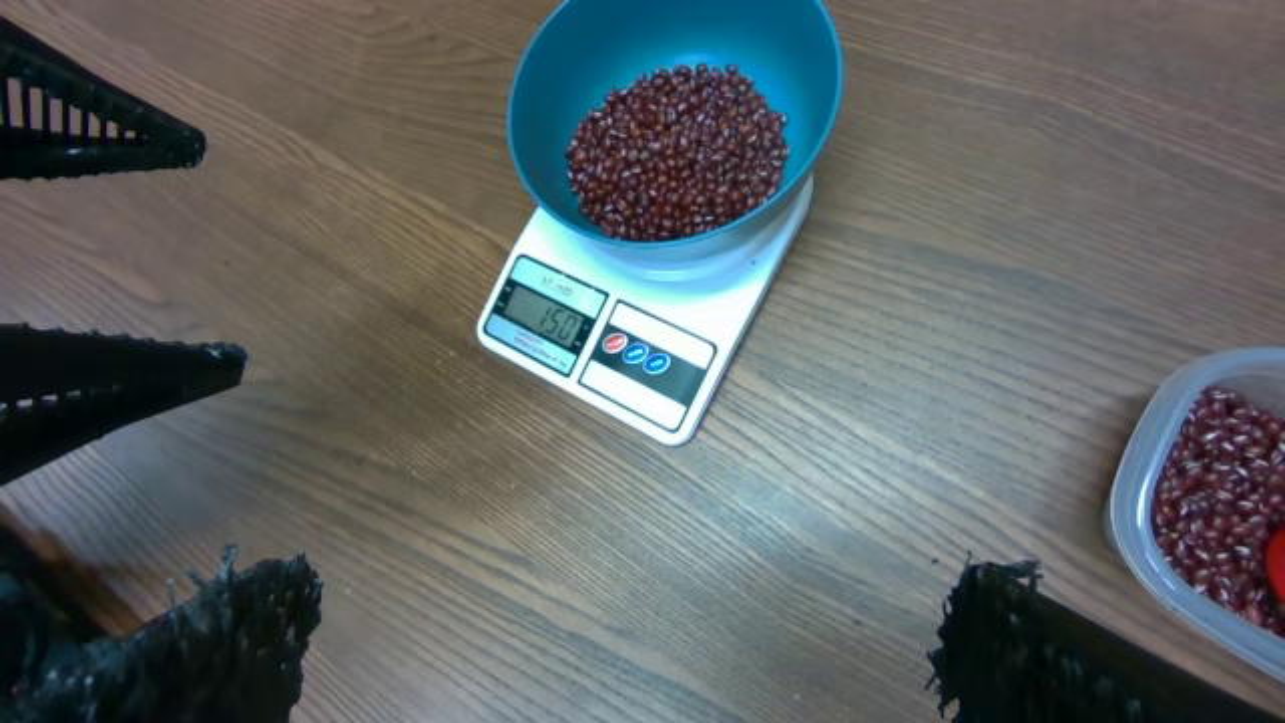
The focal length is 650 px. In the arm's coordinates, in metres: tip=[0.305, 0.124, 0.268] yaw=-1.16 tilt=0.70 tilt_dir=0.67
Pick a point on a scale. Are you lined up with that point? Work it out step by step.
Scale: pixel (617, 320)
Going straight down, the gripper lands at: (747, 544)
Error right in the picture ≈ -0.071 m
Error up in the picture ≈ 0.128 m
Picture right, in the arm's axes = (cos(yaw), sin(yaw)) = (cos(-1.16), sin(-1.16)) = (0.399, -0.917)
Picture up, in the arm's axes = (-sin(yaw), cos(yaw)) = (0.917, 0.399)
Move = error right × picture right + error up × picture up = -0.071 × (0.399, -0.917) + 0.128 × (0.917, 0.399) = (0.089, 0.116) m
New position = tip + move = (0.305, 0.124) + (0.089, 0.116) = (0.394, 0.240) m
Distance to move = √(0.089² + 0.116²) = 0.146 m
Lined up (within 0.02 m)? 0.146 ≥ 0.02, so no
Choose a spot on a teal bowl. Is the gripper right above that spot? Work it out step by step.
Teal bowl: pixel (605, 41)
Going straight down, the gripper lands at: (747, 544)
Error right in the picture ≈ -0.066 m
Error up in the picture ≈ 0.280 m
Picture right, in the arm's axes = (cos(yaw), sin(yaw)) = (cos(-1.16), sin(-1.16)) = (0.399, -0.917)
Picture up, in the arm's axes = (-sin(yaw), cos(yaw)) = (0.917, 0.399)
Move = error right × picture right + error up × picture up = -0.066 × (0.399, -0.917) + 0.280 × (0.917, 0.399) = (0.230, 0.172) m
New position = tip + move = (0.305, 0.124) + (0.230, 0.172) = (0.535, 0.296) m
Distance to move = √(0.230² + 0.172²) = 0.287 m
Lined up (within 0.02 m)? 0.287 ≥ 0.02, so no
